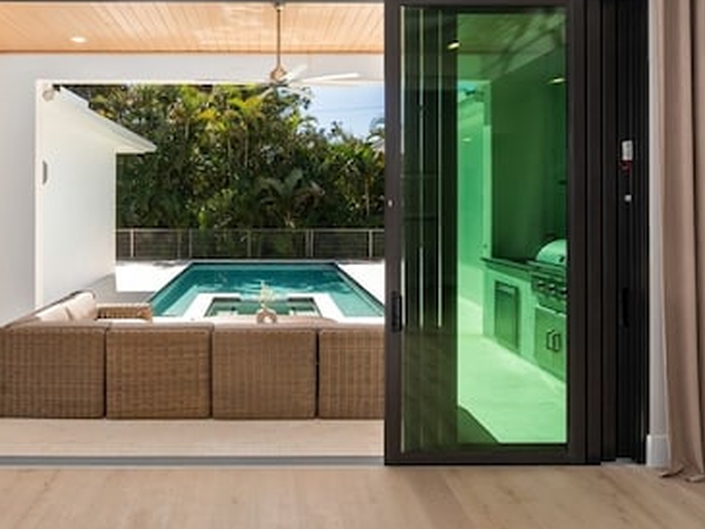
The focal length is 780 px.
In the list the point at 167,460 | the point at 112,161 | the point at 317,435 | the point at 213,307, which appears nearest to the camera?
the point at 167,460

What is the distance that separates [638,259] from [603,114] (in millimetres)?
712

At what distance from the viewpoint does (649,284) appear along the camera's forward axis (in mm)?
3866

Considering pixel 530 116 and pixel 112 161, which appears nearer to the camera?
pixel 530 116

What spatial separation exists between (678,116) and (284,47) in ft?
13.7

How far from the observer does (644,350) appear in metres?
3.92

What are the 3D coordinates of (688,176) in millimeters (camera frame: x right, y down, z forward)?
(1504, -406, 3705)

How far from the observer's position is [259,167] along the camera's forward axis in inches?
608

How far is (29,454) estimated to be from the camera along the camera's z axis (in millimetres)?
3886

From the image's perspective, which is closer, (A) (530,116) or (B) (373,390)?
(A) (530,116)

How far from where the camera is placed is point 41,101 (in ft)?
23.4

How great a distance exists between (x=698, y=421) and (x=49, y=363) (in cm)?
343

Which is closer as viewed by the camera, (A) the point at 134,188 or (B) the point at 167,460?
(B) the point at 167,460

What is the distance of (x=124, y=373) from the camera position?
15.0 ft

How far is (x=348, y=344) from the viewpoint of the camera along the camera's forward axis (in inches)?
183

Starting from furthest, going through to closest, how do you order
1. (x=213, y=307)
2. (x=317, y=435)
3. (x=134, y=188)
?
(x=134, y=188)
(x=213, y=307)
(x=317, y=435)

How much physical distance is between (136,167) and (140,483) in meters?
12.4

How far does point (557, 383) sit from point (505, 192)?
0.95m

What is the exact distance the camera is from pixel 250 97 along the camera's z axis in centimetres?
1510

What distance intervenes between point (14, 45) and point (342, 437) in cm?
466

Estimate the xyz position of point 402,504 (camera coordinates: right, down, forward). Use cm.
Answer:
(20, 99, 335)

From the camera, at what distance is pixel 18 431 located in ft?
14.1

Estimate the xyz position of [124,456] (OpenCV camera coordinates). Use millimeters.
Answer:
(-1129, 949, 3828)
